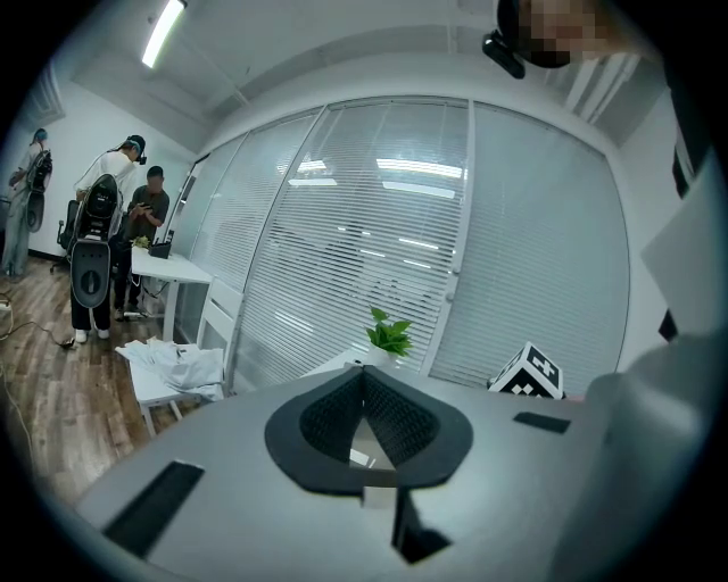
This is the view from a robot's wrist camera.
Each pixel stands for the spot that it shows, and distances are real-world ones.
Straight-line distance, point (255, 334) to point (509, 354): 127.8 cm.
Straight-line distance, point (473, 163) to point (330, 284): 92.1 cm.
Straight-line distance, point (314, 244) to point (433, 159): 74.7 cm.
Out of point (255, 334) and point (433, 159), the one further from the camera is point (255, 334).
Relative to the camera, point (509, 354) sits at a depth of 52.9 cm.
